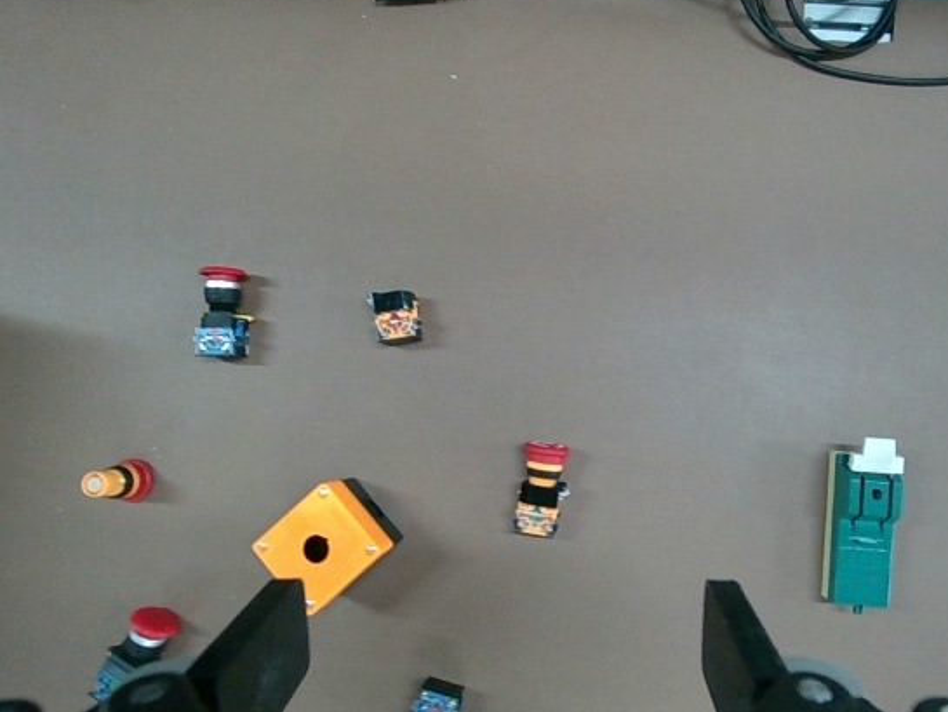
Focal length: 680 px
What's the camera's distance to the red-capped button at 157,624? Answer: 567 mm
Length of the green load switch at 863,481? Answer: 138 mm
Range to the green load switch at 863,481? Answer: 517 mm
